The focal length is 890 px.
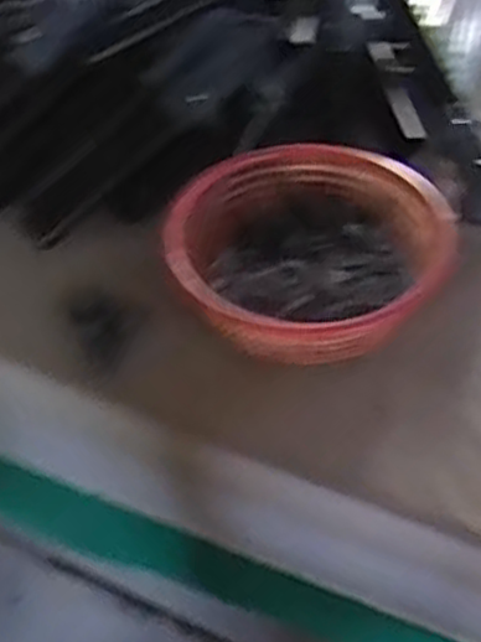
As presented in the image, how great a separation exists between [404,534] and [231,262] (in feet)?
1.23

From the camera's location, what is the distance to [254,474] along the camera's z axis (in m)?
0.86

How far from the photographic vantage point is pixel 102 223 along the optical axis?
1.10 meters

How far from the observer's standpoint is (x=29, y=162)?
1.16 metres

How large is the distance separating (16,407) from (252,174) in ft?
1.25

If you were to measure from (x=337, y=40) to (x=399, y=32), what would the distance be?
0.441ft

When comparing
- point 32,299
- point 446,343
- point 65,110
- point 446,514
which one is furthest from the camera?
point 65,110

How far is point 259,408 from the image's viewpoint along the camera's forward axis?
866 mm

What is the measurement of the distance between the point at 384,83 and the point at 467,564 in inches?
25.44

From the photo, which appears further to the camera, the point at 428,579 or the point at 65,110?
the point at 65,110

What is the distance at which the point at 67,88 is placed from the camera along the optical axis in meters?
1.18

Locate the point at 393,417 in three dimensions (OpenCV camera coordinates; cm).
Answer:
(15.1, 9.5, 86.9)

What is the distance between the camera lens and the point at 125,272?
3.415ft

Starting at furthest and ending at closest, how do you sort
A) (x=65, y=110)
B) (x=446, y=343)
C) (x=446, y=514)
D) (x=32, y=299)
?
(x=65, y=110) > (x=32, y=299) > (x=446, y=343) > (x=446, y=514)

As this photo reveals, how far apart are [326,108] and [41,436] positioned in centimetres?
54.8

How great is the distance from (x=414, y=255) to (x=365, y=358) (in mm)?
181

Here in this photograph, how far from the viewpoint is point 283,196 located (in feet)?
3.43

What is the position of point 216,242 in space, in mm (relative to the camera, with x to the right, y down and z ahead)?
(-28, -91, 1023)

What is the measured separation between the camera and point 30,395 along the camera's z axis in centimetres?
98.6

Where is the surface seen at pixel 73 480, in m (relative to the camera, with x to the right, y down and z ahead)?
(-0.197, 0.188, 1.049)

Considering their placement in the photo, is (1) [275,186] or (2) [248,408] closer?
(2) [248,408]

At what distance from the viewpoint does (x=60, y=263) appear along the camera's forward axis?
107.0 centimetres

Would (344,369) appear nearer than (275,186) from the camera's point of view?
Yes
